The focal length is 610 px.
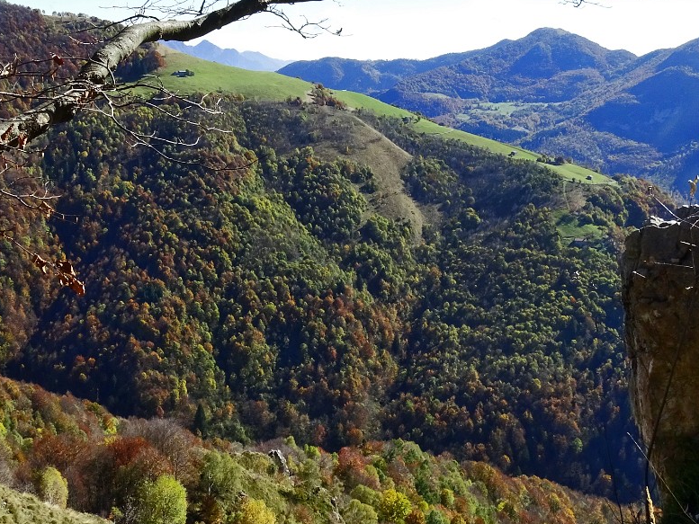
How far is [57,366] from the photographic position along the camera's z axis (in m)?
72.3

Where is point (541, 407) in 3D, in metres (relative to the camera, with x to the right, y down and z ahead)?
(21.05, 16.11, 71.25)

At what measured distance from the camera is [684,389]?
6.78 m

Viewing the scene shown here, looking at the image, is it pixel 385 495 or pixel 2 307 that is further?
pixel 2 307

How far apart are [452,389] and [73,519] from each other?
60.3 m

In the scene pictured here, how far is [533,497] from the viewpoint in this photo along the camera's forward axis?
2639 inches

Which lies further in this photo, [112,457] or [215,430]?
[215,430]

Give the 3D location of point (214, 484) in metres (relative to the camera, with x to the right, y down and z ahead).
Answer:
(-8.39, 13.59, 37.75)

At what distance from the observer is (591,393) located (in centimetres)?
6994

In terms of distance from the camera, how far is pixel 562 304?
249 ft

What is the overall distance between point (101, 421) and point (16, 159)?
222 feet

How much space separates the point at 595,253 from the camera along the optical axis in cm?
8132

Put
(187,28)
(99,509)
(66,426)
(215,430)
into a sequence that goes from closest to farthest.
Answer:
(187,28) < (99,509) < (66,426) < (215,430)

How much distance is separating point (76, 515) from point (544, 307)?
6528 cm

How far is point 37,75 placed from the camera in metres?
2.11

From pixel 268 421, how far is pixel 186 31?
2881 inches

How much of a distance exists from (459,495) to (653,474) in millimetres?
58889

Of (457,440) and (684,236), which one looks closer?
(684,236)

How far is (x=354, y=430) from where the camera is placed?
73060mm

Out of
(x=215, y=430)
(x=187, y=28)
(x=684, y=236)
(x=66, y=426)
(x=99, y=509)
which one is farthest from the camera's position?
(x=215, y=430)

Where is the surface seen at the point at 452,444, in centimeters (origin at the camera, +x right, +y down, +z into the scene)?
(1165, 2096, 7314)

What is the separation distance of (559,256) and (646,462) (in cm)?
7980

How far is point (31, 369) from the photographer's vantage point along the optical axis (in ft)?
238
